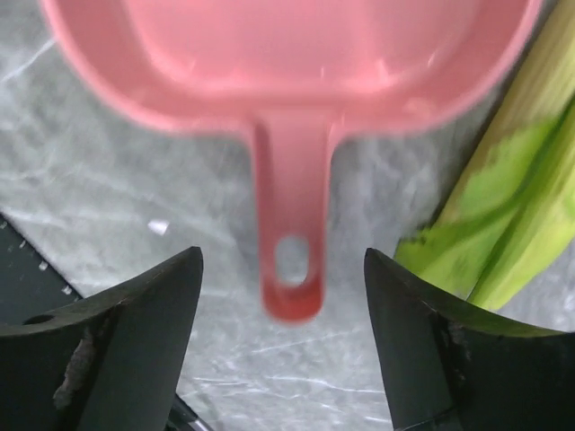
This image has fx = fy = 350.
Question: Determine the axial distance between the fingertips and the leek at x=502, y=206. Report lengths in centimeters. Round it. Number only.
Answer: 1

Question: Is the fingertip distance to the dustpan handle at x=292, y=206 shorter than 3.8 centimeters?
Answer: Yep

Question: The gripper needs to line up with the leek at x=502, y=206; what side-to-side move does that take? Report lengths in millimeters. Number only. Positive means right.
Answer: +88

